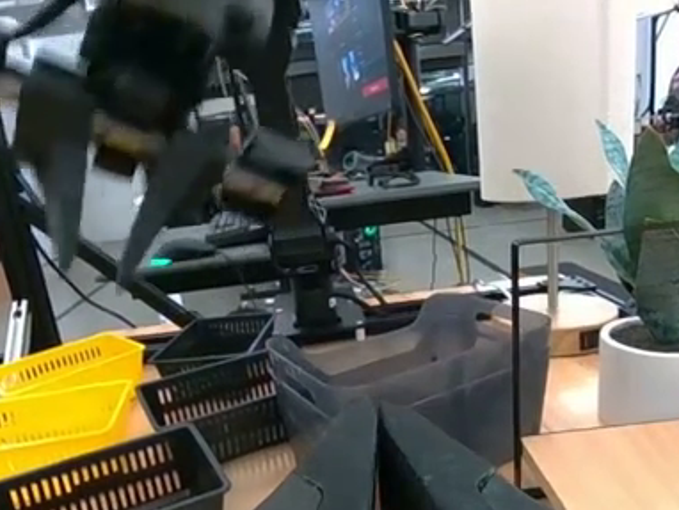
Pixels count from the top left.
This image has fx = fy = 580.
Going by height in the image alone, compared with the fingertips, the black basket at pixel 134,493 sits lower.
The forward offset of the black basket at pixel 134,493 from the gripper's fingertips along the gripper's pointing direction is 10.7 inches.
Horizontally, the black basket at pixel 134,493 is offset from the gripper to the left.
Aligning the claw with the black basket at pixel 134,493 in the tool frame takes 6.2 inches to the left and 8.8 inches down.
